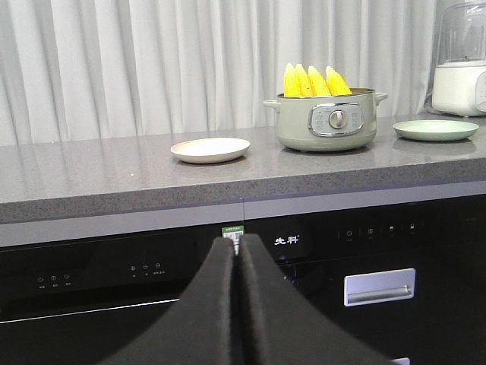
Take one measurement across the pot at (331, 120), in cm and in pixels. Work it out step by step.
Physical size ≈ 22.8 cm
Edges: (276, 124), (376, 117)
Size in the image = √((376 − 276)² + (124 − 117)²) = 100 px
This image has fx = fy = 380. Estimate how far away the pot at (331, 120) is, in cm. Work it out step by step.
Depth = focal length × physical size / size in the image = 380 × 22.8 / 100 = 86.6 cm
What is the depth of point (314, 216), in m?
0.780
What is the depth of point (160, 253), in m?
0.758
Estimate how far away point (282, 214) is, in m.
0.769
